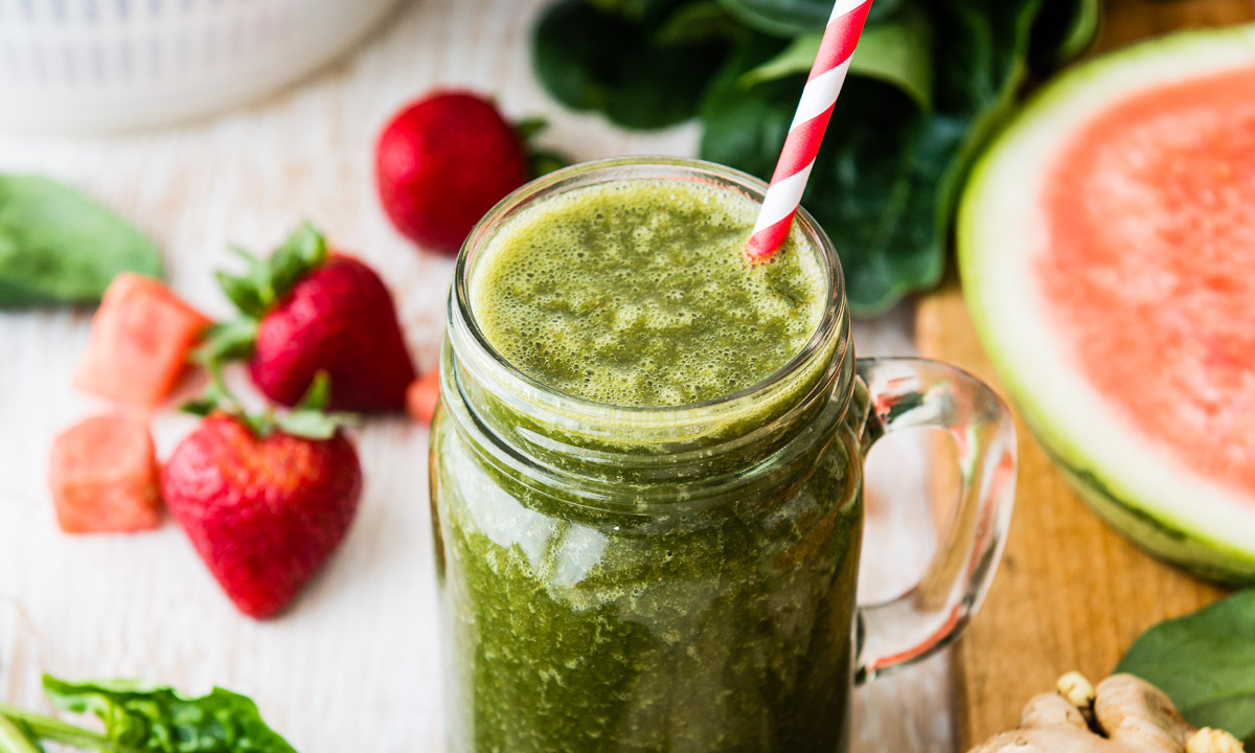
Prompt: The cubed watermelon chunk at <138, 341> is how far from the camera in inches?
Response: 17.7 in.

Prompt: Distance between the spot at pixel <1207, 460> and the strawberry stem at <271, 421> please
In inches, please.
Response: 7.6 in.

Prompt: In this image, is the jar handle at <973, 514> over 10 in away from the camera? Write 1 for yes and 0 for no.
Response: 1

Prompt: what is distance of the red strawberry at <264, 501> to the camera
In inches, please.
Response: 16.0 in.

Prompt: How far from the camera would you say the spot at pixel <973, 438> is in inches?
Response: 13.9 in.

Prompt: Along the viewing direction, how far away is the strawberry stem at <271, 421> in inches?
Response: 16.3 in.

